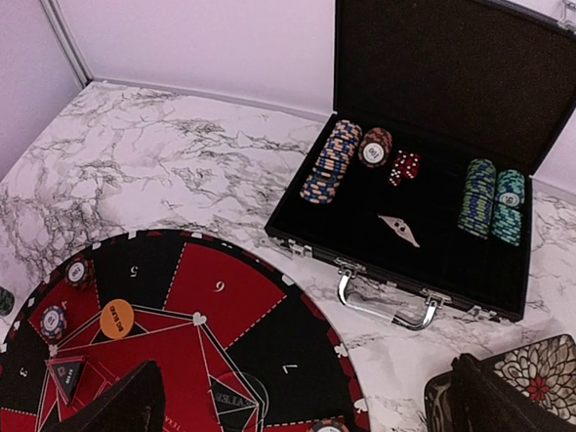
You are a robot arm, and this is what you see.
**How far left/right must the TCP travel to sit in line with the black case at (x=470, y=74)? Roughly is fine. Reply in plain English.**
I'd say 190 mm to the right.

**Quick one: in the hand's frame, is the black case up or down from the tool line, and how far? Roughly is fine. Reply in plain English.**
Shift 82 mm up to line up.

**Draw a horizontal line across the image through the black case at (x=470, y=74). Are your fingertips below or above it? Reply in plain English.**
In the image, the fingertips are below the black case at (x=470, y=74).

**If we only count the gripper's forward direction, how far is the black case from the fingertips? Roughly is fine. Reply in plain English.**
304 mm.

